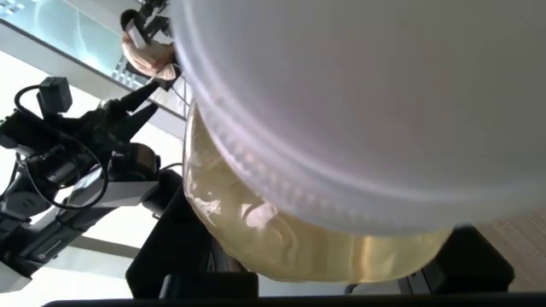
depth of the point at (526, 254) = 262 millimeters
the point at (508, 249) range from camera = 273 millimeters
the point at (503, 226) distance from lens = 283 millimeters
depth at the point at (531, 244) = 262 millimeters
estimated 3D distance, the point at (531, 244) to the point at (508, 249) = 19 millimeters
